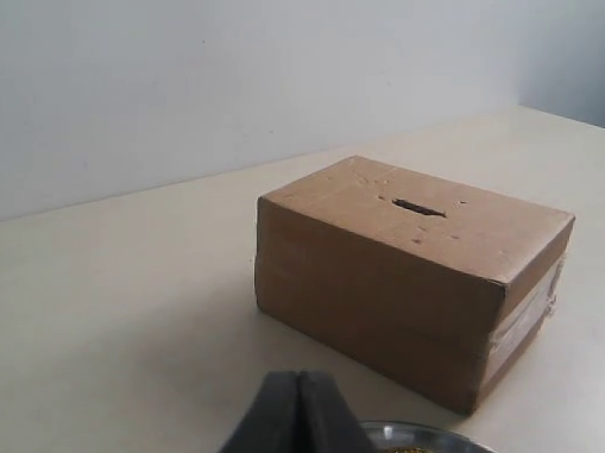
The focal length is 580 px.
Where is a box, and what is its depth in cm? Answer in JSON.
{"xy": [420, 274], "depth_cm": 37.2}
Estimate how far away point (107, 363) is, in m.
0.436
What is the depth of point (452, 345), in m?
0.378
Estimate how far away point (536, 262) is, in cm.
37.9
